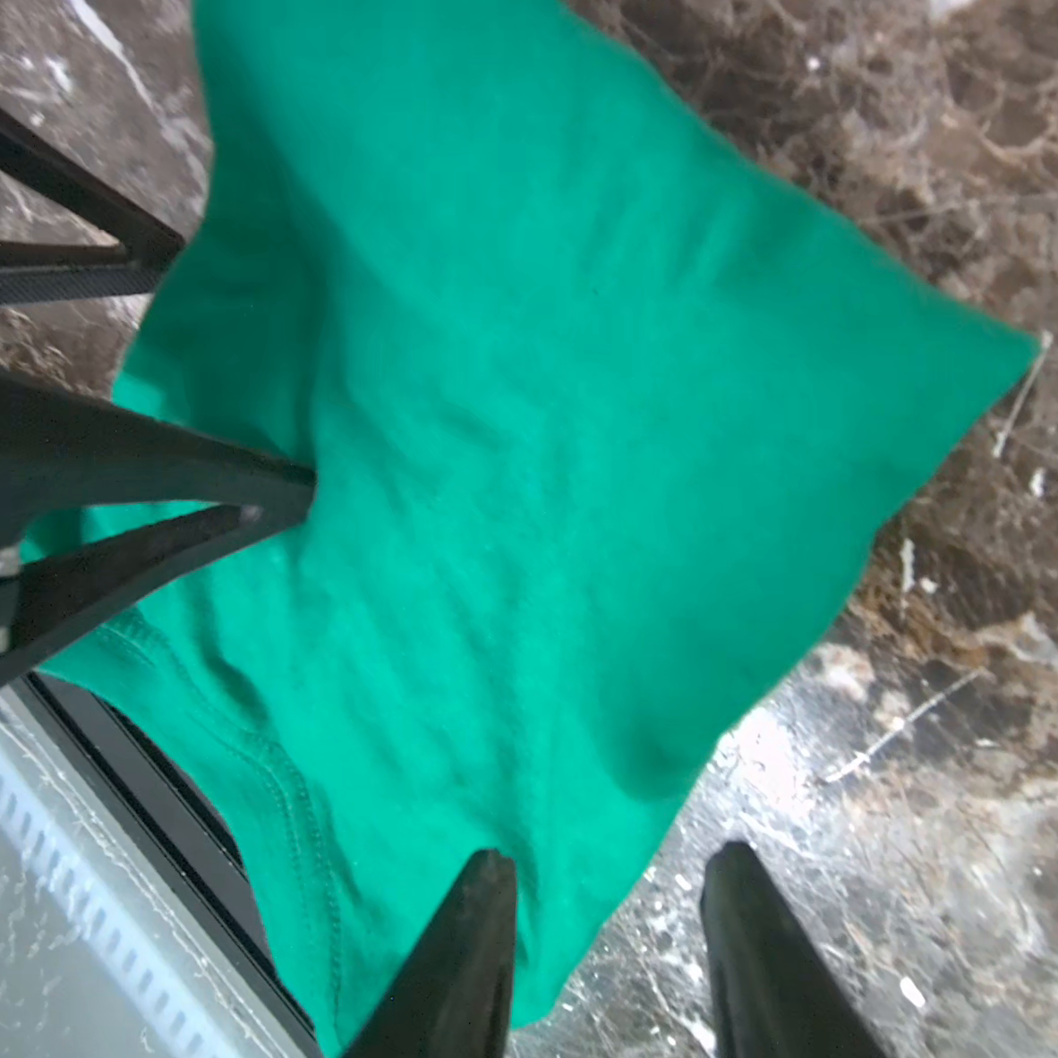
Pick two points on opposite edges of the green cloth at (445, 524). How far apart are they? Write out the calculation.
True size ≈ 18.2 cm
Opposite edges: (152, 306), (724, 731)
Size in pixels = √((724 − 152)² + (731 − 306)²) = 713 px
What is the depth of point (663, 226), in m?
0.119
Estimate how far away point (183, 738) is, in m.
0.178
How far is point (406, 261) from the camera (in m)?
0.134
